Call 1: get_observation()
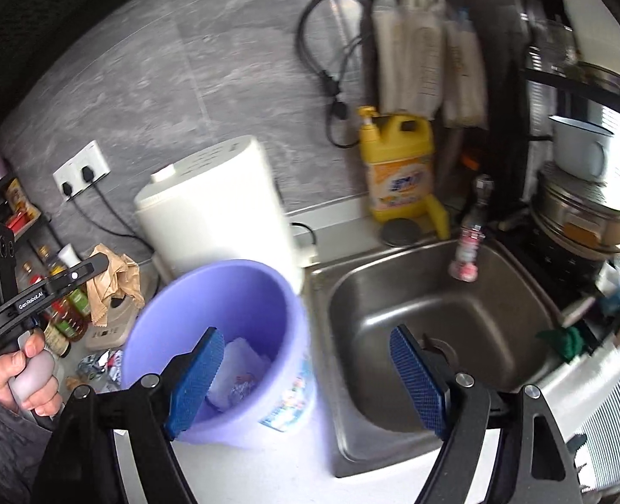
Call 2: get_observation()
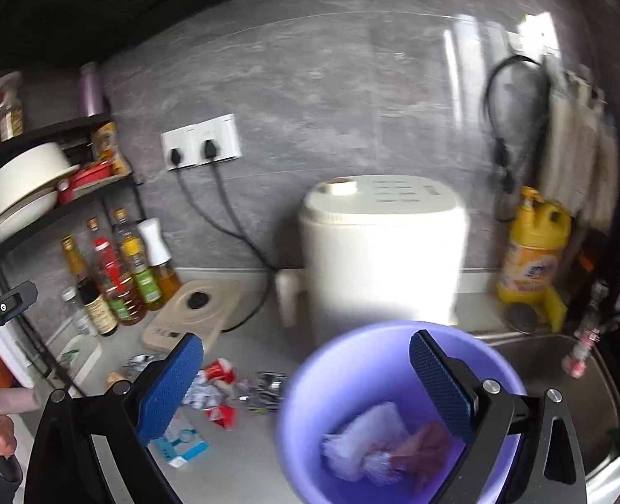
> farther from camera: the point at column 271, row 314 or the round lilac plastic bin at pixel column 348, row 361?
The point at column 271, row 314.
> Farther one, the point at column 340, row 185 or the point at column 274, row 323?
The point at column 274, row 323.
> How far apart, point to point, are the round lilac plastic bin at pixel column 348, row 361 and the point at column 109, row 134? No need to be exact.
About 665 millimetres.
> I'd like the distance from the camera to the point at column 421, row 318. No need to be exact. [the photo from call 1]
About 513 millimetres.
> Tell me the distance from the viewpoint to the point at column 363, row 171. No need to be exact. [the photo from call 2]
About 440 millimetres.
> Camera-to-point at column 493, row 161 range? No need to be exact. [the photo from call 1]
About 401 millimetres.
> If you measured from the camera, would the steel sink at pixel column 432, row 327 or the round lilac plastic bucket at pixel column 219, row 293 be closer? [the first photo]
The round lilac plastic bucket.
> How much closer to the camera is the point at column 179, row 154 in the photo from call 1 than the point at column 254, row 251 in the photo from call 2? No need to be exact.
102 millimetres.
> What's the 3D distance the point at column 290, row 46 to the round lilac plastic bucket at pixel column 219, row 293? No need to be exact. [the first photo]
About 432 millimetres.
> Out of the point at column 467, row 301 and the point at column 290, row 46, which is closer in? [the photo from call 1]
The point at column 290, row 46.
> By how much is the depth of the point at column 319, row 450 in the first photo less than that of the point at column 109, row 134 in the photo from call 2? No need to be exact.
196 millimetres.
